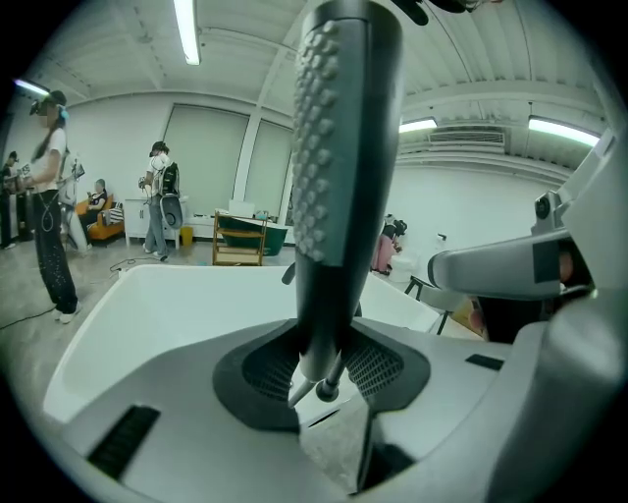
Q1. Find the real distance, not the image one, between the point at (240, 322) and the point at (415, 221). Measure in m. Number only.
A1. 3.347

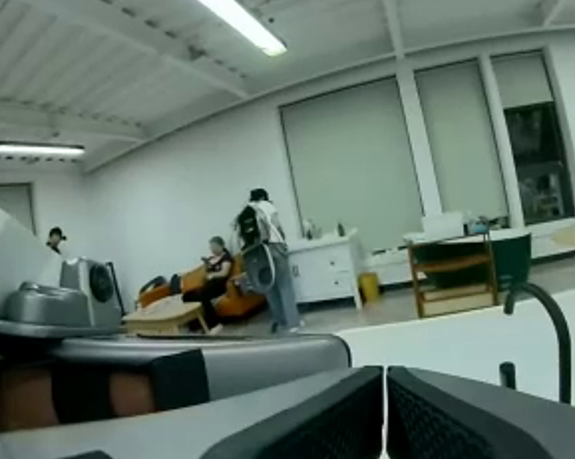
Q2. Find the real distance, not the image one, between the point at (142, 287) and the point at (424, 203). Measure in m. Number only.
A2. 4.261

